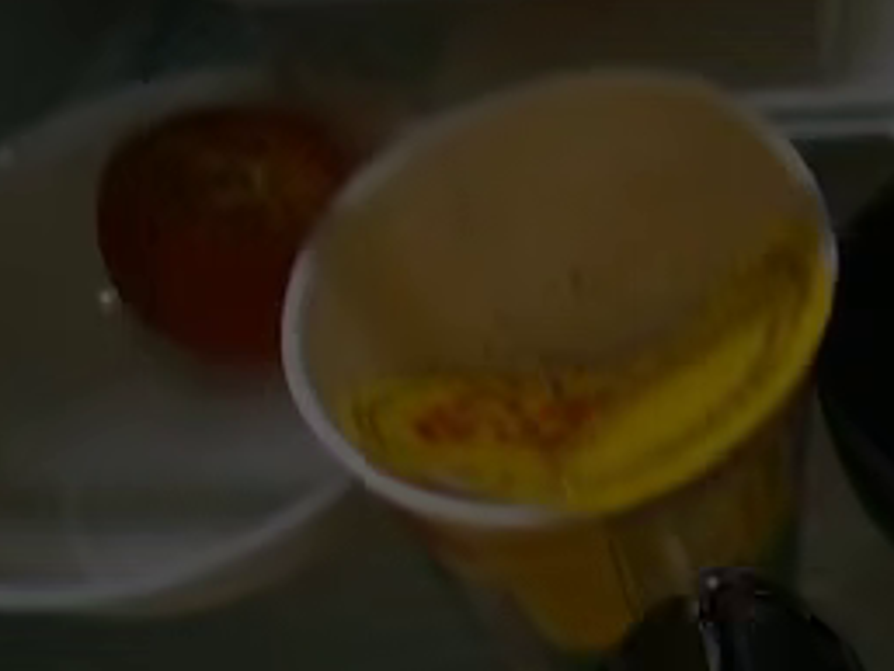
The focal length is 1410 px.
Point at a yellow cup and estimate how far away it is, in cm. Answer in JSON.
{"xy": [613, 227], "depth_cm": 26.9}
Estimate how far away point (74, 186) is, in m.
0.352
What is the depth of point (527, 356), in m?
0.273
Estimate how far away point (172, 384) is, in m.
0.343
